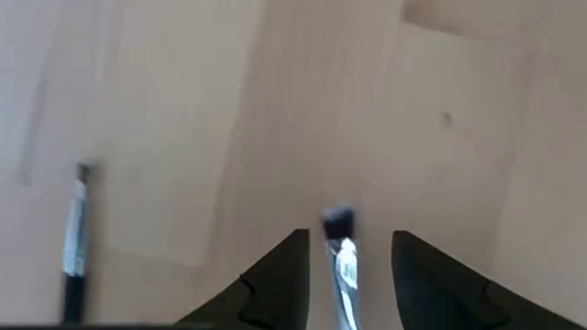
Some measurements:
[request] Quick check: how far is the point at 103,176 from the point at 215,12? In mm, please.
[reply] 68 mm
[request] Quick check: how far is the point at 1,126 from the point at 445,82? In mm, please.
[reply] 152 mm
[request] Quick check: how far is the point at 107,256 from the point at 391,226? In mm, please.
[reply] 97 mm
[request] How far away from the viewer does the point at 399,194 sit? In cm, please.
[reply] 12.8 cm
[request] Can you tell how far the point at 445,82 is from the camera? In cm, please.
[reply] 12.8 cm
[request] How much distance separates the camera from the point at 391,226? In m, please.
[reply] 0.128 m
